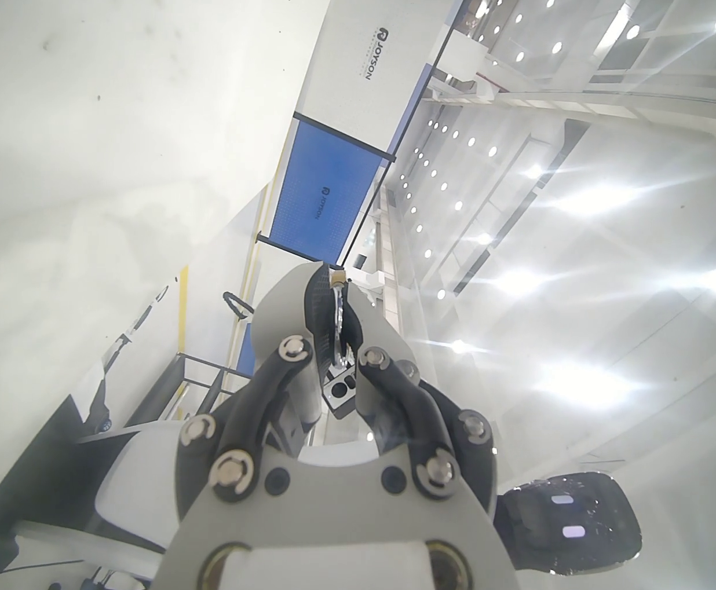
What's the distance to point x=270, y=251 from the camera position, in cm? Just the number.

356

Point x=105, y=213 is how far from the camera, in cm? Just the number.

18

How far back from the lens is point x=631, y=172, in cm? Just the number.

317

Could you estimate how far point x=64, y=83 is from the camera, in cm? Just the number.

11

How far is it from point x=270, y=251 over to point x=64, y=83, in cm? Just the number.

362

How far is point x=544, y=45 beyond point x=380, y=41 as seen from the camera, in cm? Just the number.

202

800 centimeters — is point x=320, y=250 closer than that to the camera? Reply YES or NO.

YES.

